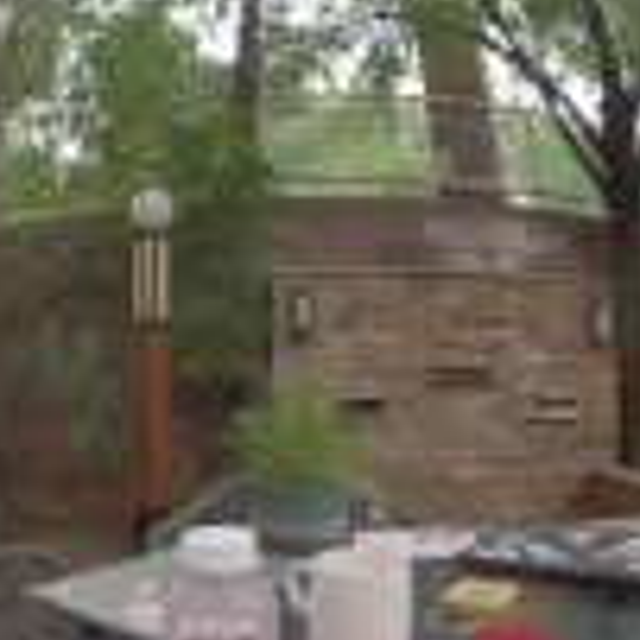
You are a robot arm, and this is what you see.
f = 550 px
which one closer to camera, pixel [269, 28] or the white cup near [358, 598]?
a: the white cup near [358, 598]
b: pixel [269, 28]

a

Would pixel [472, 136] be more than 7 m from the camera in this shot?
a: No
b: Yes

a

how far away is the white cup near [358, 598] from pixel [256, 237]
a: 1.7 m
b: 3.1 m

b

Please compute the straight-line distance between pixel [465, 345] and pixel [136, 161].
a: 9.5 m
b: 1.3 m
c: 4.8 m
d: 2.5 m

d

